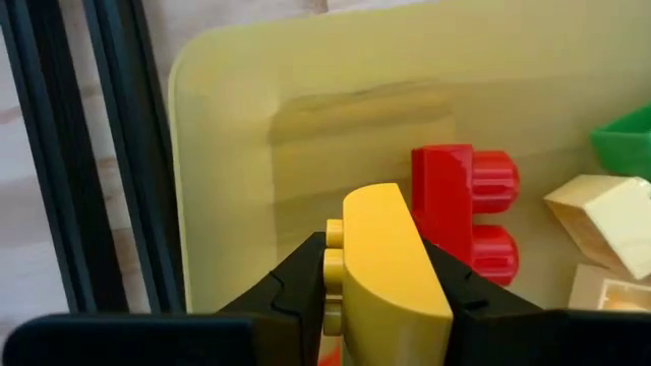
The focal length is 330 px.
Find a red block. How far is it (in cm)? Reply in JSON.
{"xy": [469, 208], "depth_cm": 12.6}
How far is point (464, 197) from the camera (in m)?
0.13
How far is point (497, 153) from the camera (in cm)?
13.4
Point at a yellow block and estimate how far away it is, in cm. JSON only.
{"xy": [385, 255], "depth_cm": 7.4}
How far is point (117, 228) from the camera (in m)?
0.20
